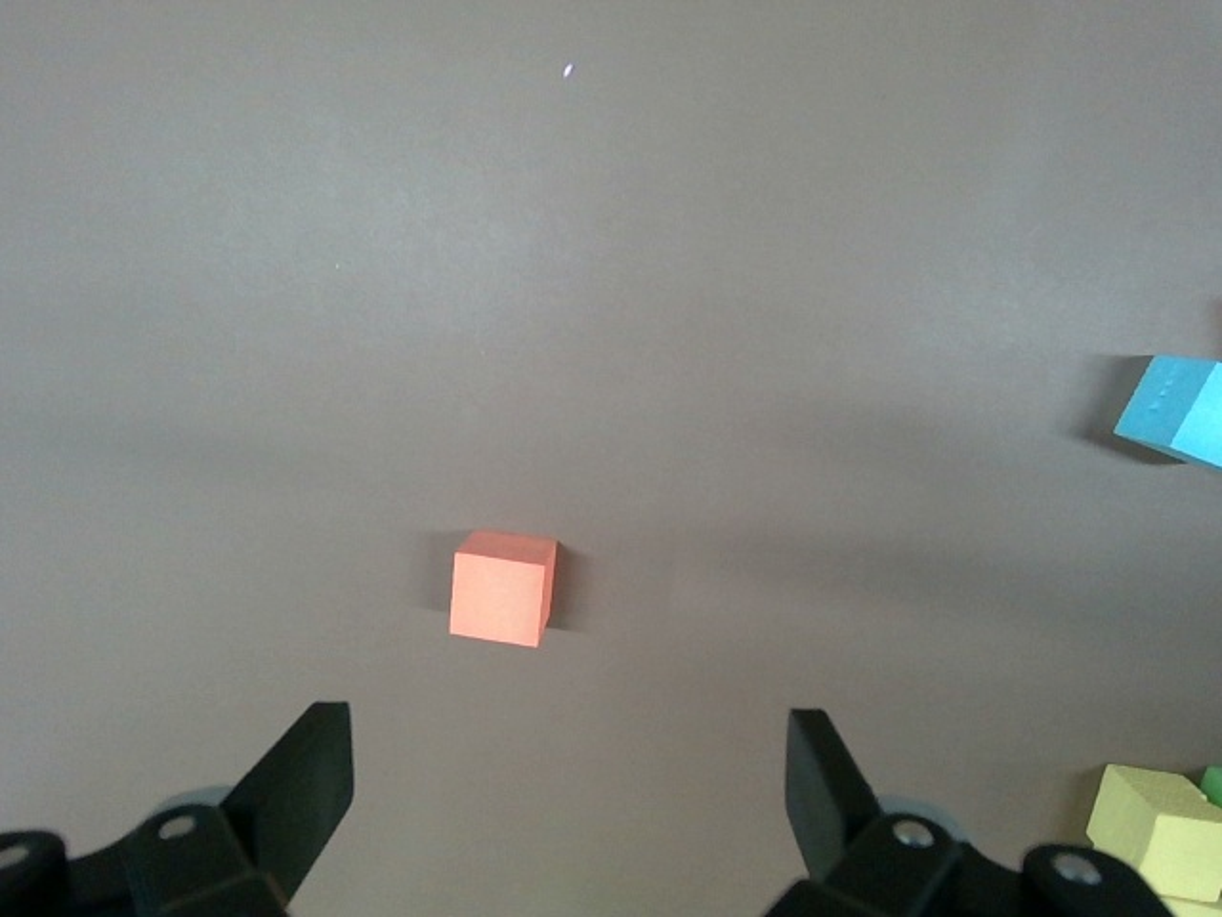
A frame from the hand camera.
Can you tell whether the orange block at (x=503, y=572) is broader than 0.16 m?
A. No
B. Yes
A. No
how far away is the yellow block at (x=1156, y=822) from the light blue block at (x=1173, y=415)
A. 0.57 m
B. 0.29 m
B. 0.29 m
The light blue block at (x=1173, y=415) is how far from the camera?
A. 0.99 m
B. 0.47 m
B. 0.47 m
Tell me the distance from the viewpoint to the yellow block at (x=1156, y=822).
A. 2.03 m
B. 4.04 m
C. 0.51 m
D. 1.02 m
C. 0.51 m
